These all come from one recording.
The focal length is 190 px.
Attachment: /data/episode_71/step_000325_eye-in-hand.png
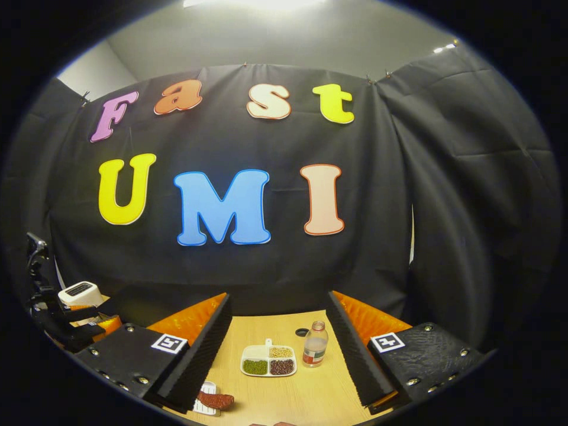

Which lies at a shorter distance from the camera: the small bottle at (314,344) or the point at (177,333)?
Between the point at (177,333) and the small bottle at (314,344), the nearer to the camera turns out to be the point at (177,333).
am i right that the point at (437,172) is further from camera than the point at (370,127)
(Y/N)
N
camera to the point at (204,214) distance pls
In camera coordinates, the point at (204,214) has a depth of 640 millimetres.
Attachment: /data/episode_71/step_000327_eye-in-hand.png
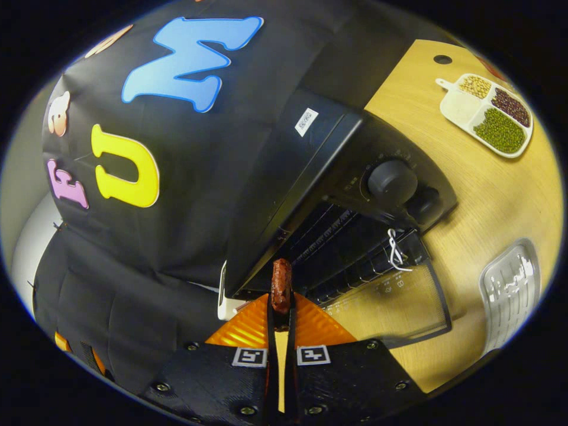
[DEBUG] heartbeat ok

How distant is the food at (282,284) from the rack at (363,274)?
The rack at (363,274) and the food at (282,284) sit about 149 millimetres from each other.
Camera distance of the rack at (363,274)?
Relative to the camera, the rack at (363,274) sits at a depth of 219 millimetres.
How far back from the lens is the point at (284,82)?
The point at (284,82) sits 322 millimetres from the camera.
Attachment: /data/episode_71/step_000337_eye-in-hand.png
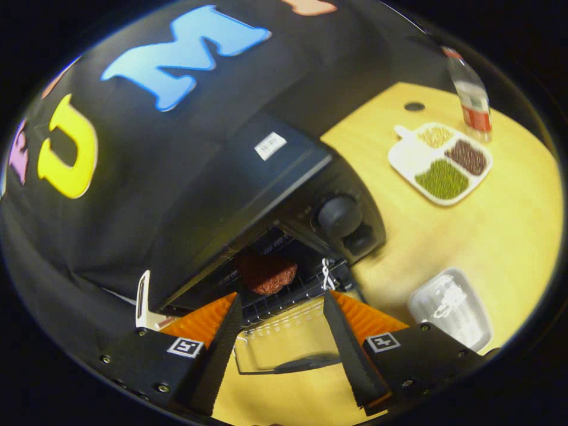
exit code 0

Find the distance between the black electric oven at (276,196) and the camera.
The black electric oven at (276,196) lies at roughly 138 millimetres from the camera.
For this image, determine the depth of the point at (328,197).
The point at (328,197) is at a depth of 143 millimetres.
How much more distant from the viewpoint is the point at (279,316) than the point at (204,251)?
Measured from the camera, the point at (279,316) sits behind the point at (204,251) by 103 millimetres.
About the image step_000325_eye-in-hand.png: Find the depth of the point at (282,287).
The z-distance from the camera to the point at (282,287) is 679 millimetres.
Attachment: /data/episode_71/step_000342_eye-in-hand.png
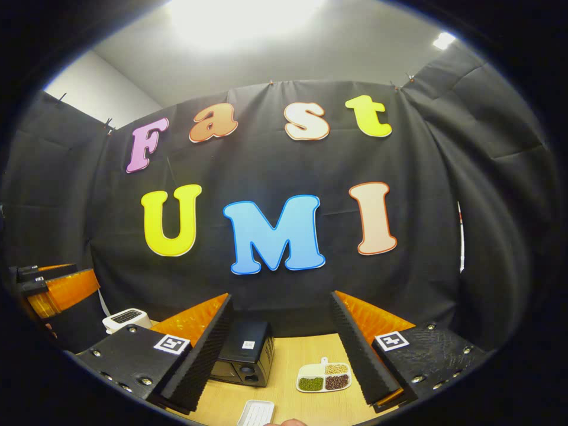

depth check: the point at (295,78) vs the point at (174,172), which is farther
Of the point at (295,78) and the point at (174,172), the one sitting further away is the point at (295,78).
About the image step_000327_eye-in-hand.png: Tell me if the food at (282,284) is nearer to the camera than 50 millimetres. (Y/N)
N
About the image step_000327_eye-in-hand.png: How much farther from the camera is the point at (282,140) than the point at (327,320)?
Seen from the camera, the point at (282,140) lies further off than the point at (327,320) by about 131 millimetres.
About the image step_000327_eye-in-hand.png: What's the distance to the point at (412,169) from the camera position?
Along the camera's viewing axis, the point at (412,169) is 119 millimetres out.
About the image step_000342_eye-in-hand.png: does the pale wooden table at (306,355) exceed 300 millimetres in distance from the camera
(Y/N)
Y
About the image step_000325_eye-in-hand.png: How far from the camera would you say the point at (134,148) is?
The image puts the point at (134,148) at a depth of 554 millimetres.
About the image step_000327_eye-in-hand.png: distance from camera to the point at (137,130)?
The depth of the point at (137,130) is 351 millimetres.
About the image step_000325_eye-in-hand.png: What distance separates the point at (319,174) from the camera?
The point at (319,174) sits 709 millimetres from the camera.
